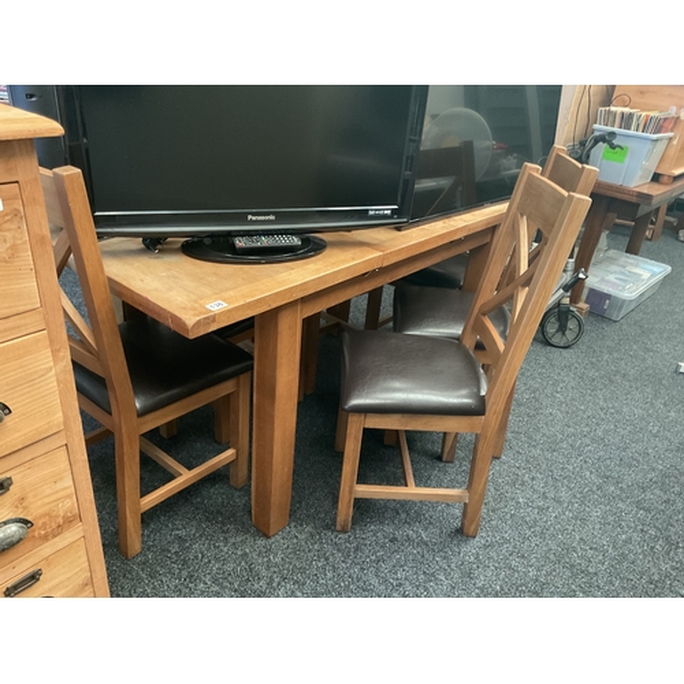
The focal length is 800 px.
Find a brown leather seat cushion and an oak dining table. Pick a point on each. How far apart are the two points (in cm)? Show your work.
Brown leather seat cushion: at (166, 365), depth ≈ 217.2 cm
Oak dining table: at (283, 312), depth ≈ 201.6 cm
Difference in the image plane ≈ 35.8 cm
Depth difference = 217.2 - 201.6 = 15.6 cm
Total distance = sqrt(difference in the image plane^2 + depth difference^2) = sqrt(35.8^2 + 15.6^2) = 39.1 cm
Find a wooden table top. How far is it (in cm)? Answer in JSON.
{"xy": [264, 285], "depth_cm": 198.2}
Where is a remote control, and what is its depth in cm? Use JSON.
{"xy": [264, 244], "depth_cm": 215.5}
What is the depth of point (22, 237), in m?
1.46
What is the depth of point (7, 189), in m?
1.42
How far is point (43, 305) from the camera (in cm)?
152.7
